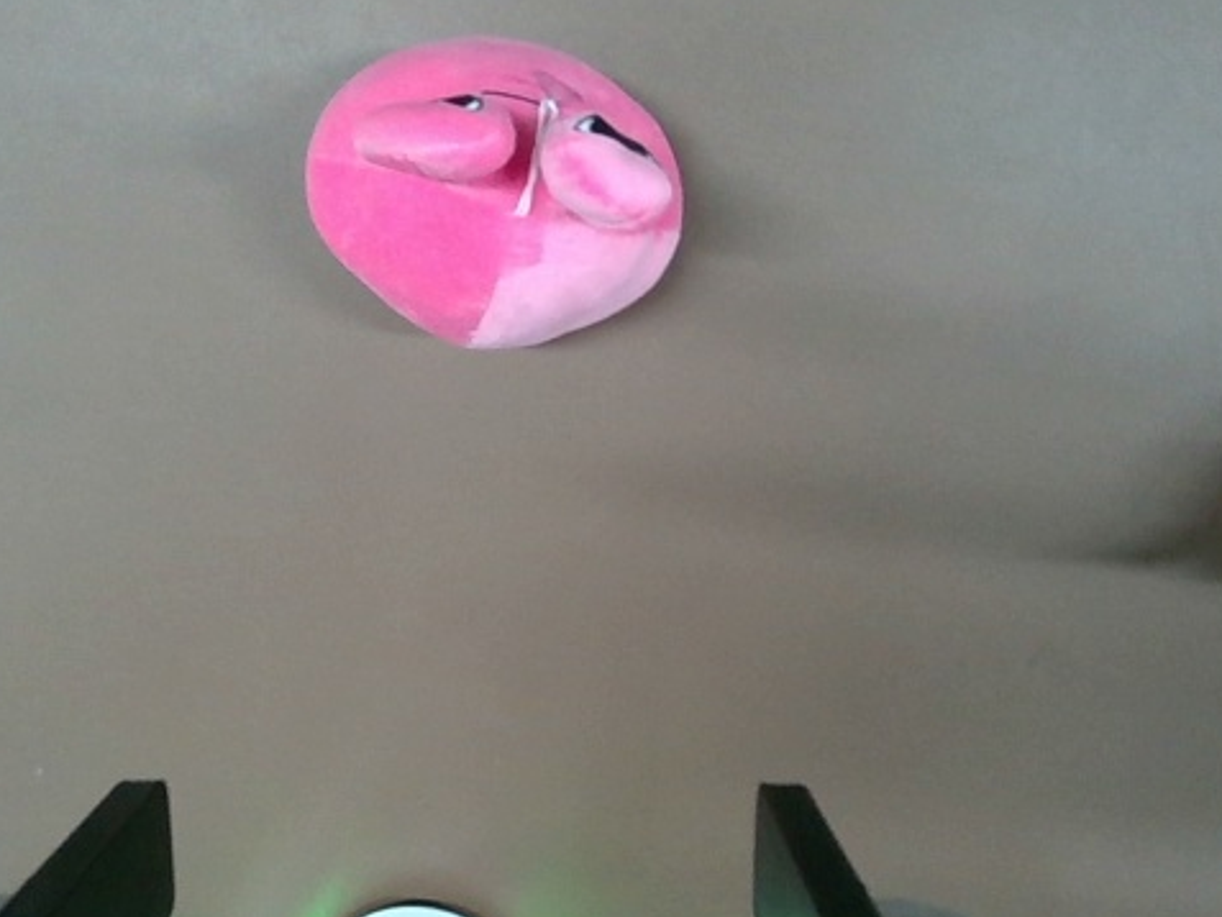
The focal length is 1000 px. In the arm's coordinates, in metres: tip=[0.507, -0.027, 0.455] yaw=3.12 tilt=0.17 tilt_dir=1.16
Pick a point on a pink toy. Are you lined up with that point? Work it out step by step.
Pink toy: at (488, 180)
Spot straight below the gripper: (557, 398)
Offset right in the picture ≈ -0.022 m
Offset up in the picture ≈ 0.119 m
Picture right, in the arm's axes = (cos(yaw), sin(yaw)) = (cos(3.12), sin(3.12)) = (-1.000, 0.022)
Picture up, in the arm's axes = (-sin(yaw), cos(yaw)) = (-0.022, -1.000)
Move = offset right · picture right + offset up · picture up = -0.022 · (-1.000, 0.022) + 0.119 · (-0.022, -1.000) = (0.019, -0.119) m
Goal = tip + move = (0.507, -0.027) + (0.019, -0.119) = (0.526, -0.146) m
Length of the move = √(0.019² + (-0.119)²) = 0.121 m
Lined up (within 0.02 m)? 0.121 ≥ 0.02, so no
